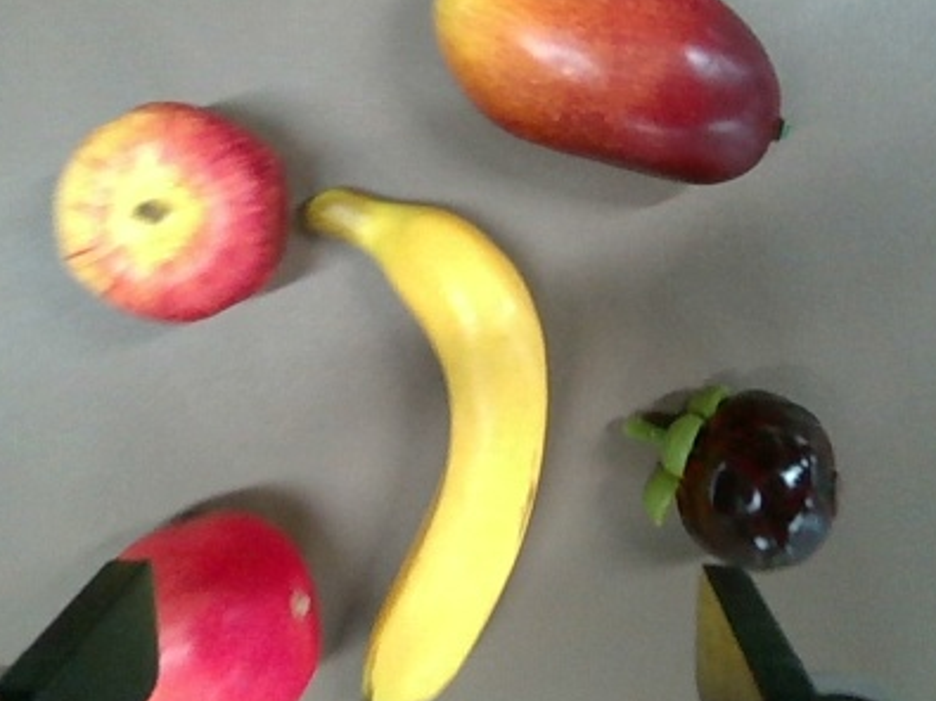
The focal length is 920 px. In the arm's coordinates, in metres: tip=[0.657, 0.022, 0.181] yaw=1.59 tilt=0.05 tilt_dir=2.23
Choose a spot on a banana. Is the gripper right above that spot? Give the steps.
Banana: at (465, 453)
Going straight down, the gripper lands at: (439, 398)
Error right in the image ≈ 0.009 m
Error up in the image ≈ -0.012 m
Image right, in the arm's axes = (cos(yaw), sin(yaw)) = (cos(1.59), sin(1.59)) = (-0.019, 1.000)
Image up, in the arm's axes = (-sin(yaw), cos(yaw)) = (-1.000, -0.019)
Move = error right · image right + error up · image up = 0.009 · (-0.019, 1.000) + (-0.012) · (-1.000, -0.019) = (0.012, 0.009) m
Target = tip + move = (0.657, 0.022) + (0.012, 0.009) = (0.669, 0.031) m
Length of the move = √(0.012² + 0.009²) = 0.015 m
Lined up (within 0.02 m)? 0.015 < 0.02, so yes
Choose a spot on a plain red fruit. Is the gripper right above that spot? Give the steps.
Plain red fruit: at (221, 633)
Going straight down, the gripper lands at: (439, 398)
Error right in the image ≈ -0.069 m
Error up in the image ≈ -0.060 m
Image right, in the arm's axes = (cos(yaw), sin(yaw)) = (cos(1.59), sin(1.59)) = (-0.019, 1.000)
Image up, in the arm's axes = (-sin(yaw), cos(yaw)) = (-1.000, -0.019)
Move = error right · image right + error up · image up = -0.069 · (-0.019, 1.000) + (-0.060) · (-1.000, -0.019) = (0.061, -0.068) m
Target = tip + move = (0.657, 0.022) + (0.061, -0.068) = (0.718, -0.046) m
Length of the move = √(0.061² + (-0.068)²) = 0.091 m
Lined up (within 0.02 m)? 0.091 ≥ 0.02, so no
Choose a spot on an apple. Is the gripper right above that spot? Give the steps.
Apple: at (171, 209)
Going straight down, the gripper lands at: (439, 398)
Error right in the image ≈ -0.078 m
Error up in the image ≈ 0.074 m
Image right, in the arm's axes = (cos(yaw), sin(yaw)) = (cos(1.59), sin(1.59)) = (-0.019, 1.000)
Image up, in the arm's axes = (-sin(yaw), cos(yaw)) = (-1.000, -0.019)
Move = error right · image right + error up · image up = -0.078 · (-0.019, 1.000) + 0.074 · (-1.000, -0.019) = (-0.073, -0.079) m
Target = tip + move = (0.657, 0.022) + (-0.073, -0.079) = (0.584, -0.057) m
Length of the move = √((-0.073)² + (-0.079)²) = 0.108 m
Lined up (within 0.02 m)? 0.108 ≥ 0.02, so no
